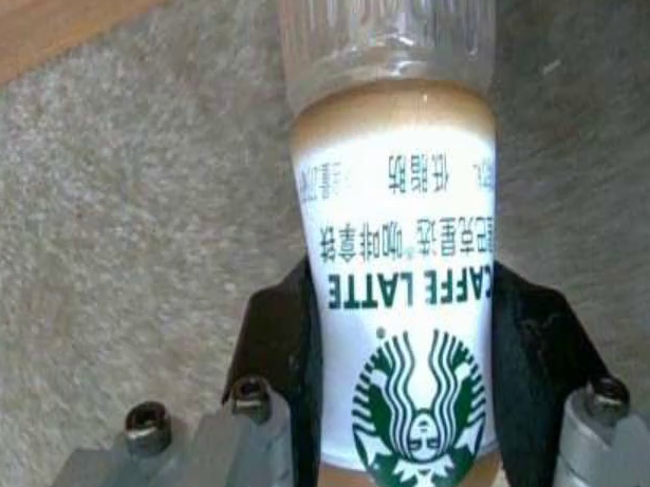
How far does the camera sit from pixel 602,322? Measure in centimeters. Around 28.6 centimeters.
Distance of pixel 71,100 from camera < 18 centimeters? No.
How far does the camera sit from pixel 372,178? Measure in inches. Roughly 4.1 inches from the viewpoint.
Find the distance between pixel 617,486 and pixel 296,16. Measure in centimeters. Best guess: 9.0 centimeters.
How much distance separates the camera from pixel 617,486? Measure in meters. Approximately 0.074 meters.
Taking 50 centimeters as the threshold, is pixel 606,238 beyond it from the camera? No.
